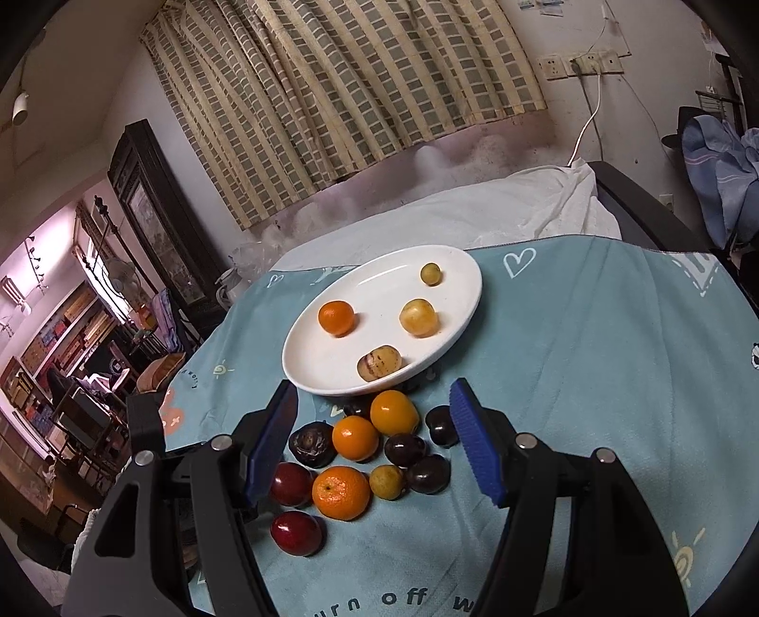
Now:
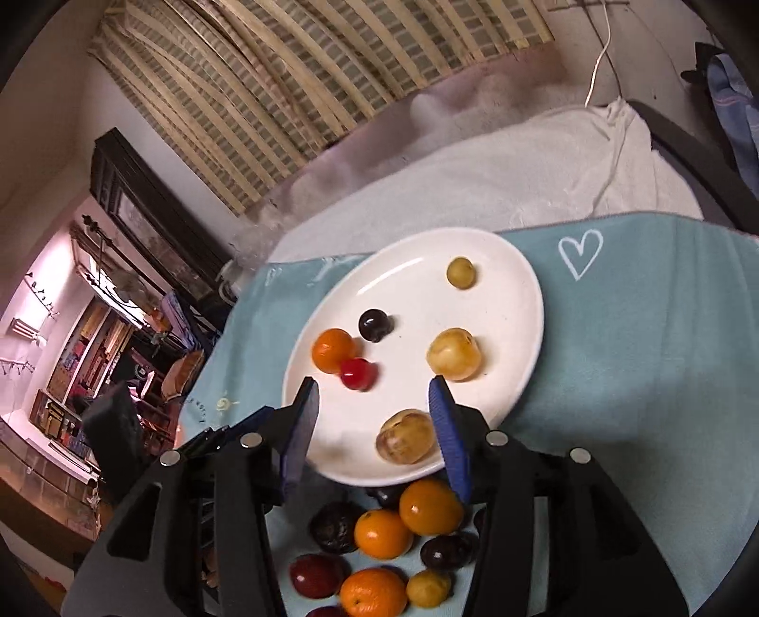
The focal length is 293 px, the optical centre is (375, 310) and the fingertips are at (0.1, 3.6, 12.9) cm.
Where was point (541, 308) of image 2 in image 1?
[480, 287]
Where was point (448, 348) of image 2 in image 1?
[414, 307]
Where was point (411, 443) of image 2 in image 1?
[384, 359]
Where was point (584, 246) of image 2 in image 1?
[521, 258]
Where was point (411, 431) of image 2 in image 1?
[384, 352]
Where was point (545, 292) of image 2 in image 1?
[489, 287]
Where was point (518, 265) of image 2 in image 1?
[471, 268]
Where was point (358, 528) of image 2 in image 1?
[335, 430]
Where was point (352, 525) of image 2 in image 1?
[329, 433]
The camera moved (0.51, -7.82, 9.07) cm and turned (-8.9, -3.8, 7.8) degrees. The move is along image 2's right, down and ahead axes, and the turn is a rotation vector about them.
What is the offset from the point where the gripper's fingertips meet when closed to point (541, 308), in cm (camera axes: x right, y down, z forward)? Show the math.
Match in image 1: (480, 287)
Lens distortion: large, but it has little effect on this depth
Without the rotation = (480, 287) rotated by (8.9, 3.8, -7.8) degrees = (498, 223)
Parallax in y = 223 - 308 = -85 px
Pixels from centre = 223 - 310 = -87 px
Depth = (focal length × move down - pixels from centre × move ahead) / parallax = (293 × (-7.82) - (-87) × 9.07) / (-85) = (-2291.26 - (-789.09)) / (-85) = -1502.17 / (-85) = 17.7 cm
Right of the camera ≈ 11.3 cm
Down from the camera ≈ -0.1 cm
From the fingertips = (right, down, depth) - fingertips = (11.3, -0.1, 17.7) - (0.1, 3.6, 12.9) = (11.2, -3.7, 4.8) cm
Between the fingers? no
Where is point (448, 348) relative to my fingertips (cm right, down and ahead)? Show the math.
Match in image 1: (414, 307)
Lens distortion: small
Without the rotation = (414, 307) rotated by (8.9, 3.8, -7.8) degrees = (431, 254)
Parallax in y = 254 - 348 = -94 px
Pixels from centre = 254 - 310 = -56 px
Depth = (focal length × move down - pixels from centre × move ahead) / parallax = (293 × (-7.82) - (-56) × 9.07) / (-94) = (-2291.26 - (-507.92)) / (-94) = -1783.34 / (-94) = 19.0 cm
Right of the camera = (x - centre x) × depth / focal length = (448 - 375) × 19.0 / 293 = 4.7 cm
Down from the camera = (y - centre y) × depth / focal length = (348 - 310) × 19.0 / 293 = 2.5 cm
From the fingertips = (right, down, depth) - fingertips = (4.7, 2.5, 19.0) - (0.1, 3.6, 12.9) = (4.6, -1.1, 6.1) cm
Between the fingers? no
